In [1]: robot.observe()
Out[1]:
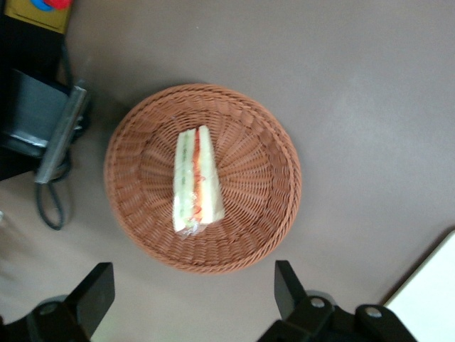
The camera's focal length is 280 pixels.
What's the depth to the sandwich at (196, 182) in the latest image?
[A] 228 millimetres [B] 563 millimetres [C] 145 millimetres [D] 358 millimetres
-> D
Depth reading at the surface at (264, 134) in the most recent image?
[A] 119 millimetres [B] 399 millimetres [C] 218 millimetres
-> B
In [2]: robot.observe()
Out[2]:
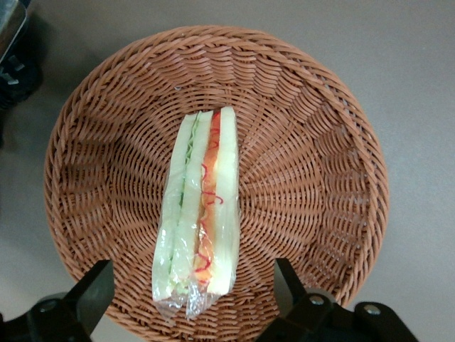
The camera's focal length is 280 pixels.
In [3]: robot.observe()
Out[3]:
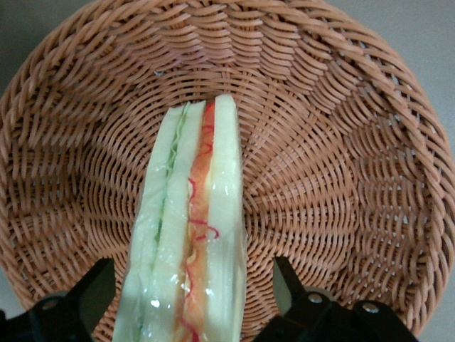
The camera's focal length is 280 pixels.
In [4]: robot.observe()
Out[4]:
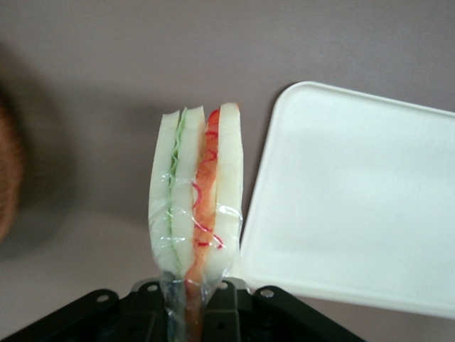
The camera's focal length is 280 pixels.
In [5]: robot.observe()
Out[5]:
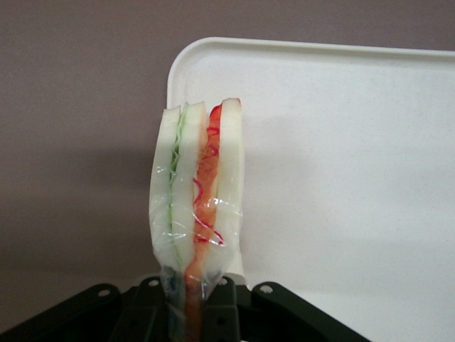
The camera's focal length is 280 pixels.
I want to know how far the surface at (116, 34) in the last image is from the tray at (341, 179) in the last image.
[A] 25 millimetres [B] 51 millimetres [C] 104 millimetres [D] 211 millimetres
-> D
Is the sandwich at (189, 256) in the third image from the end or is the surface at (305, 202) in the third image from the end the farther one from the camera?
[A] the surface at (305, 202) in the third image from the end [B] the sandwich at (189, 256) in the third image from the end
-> A
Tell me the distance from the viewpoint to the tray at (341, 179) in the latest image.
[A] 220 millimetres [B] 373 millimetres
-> A
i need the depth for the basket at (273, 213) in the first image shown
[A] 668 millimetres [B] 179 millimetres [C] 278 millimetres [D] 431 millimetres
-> D
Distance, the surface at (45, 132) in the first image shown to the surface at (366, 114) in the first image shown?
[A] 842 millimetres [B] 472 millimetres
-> B
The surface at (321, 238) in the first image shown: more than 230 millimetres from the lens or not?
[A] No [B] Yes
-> B
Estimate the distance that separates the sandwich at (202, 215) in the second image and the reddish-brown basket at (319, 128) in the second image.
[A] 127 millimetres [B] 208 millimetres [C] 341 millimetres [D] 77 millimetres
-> A
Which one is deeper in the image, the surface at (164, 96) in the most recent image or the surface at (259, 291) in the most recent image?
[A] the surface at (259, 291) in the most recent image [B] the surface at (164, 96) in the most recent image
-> B
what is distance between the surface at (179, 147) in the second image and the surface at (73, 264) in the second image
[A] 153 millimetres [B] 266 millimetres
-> A
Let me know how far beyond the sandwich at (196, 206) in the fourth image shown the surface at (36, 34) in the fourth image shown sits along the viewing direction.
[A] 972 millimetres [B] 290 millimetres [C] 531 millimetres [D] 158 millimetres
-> D
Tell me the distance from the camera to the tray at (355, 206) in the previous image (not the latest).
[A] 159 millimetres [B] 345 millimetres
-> B
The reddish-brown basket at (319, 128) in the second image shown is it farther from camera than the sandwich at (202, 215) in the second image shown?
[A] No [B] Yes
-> B
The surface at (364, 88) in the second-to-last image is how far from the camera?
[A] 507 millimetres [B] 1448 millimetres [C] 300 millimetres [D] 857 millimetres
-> C
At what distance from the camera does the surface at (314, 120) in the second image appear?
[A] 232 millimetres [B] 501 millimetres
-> A
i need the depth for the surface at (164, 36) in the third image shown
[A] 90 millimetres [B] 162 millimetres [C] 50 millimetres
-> B
